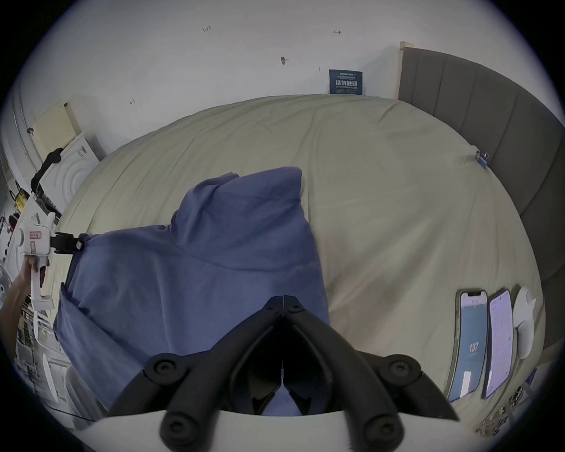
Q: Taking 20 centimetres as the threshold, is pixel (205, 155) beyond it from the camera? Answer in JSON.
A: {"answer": true}
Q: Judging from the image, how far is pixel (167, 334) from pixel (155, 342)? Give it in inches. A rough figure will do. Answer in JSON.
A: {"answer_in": 1}
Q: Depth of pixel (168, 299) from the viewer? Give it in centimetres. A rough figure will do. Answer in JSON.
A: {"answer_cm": 17}
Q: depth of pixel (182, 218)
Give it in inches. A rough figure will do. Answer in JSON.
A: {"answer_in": 8}
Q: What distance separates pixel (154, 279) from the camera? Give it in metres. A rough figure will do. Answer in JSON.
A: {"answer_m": 0.18}
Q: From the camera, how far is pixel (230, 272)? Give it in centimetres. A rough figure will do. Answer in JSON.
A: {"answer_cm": 18}
